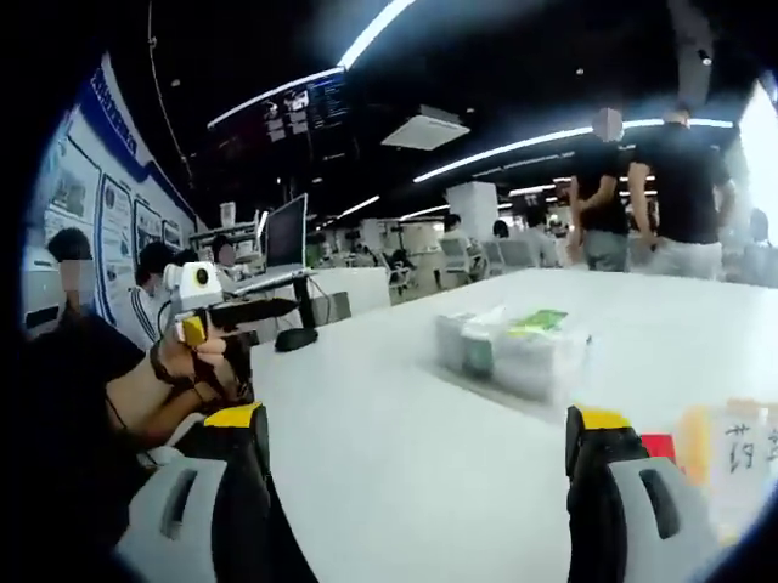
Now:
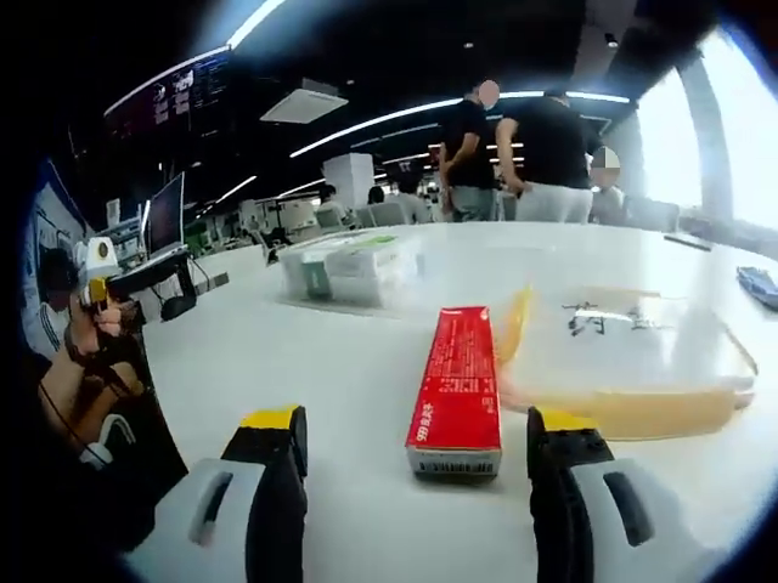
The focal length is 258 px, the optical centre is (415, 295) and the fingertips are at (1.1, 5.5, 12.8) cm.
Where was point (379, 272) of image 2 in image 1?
[555, 368]
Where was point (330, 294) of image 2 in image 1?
[490, 375]
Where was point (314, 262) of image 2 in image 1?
[477, 339]
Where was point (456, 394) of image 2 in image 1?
out of view
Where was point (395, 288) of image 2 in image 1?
[566, 384]
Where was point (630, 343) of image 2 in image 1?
out of view
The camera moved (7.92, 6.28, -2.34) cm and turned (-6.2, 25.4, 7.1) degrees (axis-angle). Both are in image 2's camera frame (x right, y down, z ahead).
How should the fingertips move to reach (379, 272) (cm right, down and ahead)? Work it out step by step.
Same point in image 1: (555, 368)
Lens distortion: too large to triangulate
Estimated depth ≈ 29.9 cm
Right of the camera = (x - centre x) × depth / focal length = (379 - 415) × 29.9 / 258 = -4.2 cm
Down from the camera = (y - centre y) × depth / focal length = (272 - 295) × 29.9 / 258 = -2.7 cm
Offset = (right, down, depth) - fingertips = (-4.2, -2.7, 29.9) - (1.1, 5.5, 12.8) = (-5.3, -8.2, 17.1) cm
Between the fingers? no
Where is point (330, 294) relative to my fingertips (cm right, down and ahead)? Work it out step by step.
Same point in image 1: (490, 375)
Lens distortion: too large to triangulate
Estimated depth ≈ 33.2 cm
Right of the camera ≈ -11.5 cm
Down from the camera ≈ -0.1 cm
Offset = (right, down, depth) - fingertips = (-11.5, -0.1, 33.2) - (1.1, 5.5, 12.8) = (-12.6, -5.6, 20.4) cm
Between the fingers? no
